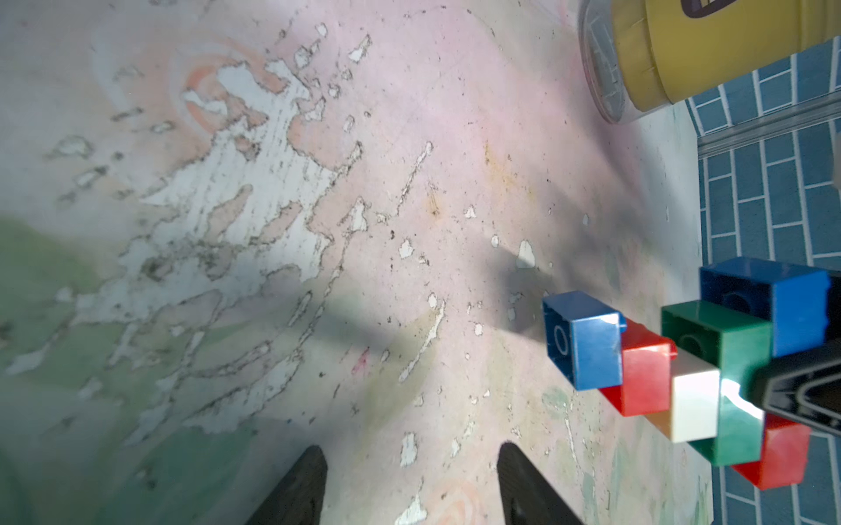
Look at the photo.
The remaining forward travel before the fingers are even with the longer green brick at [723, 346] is 3 centimetres.
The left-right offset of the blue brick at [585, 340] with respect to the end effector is 6 centimetres right.
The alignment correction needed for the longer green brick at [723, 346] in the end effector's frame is 12 centimetres right and 2 centimetres up.
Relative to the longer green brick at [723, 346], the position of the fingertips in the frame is lower.
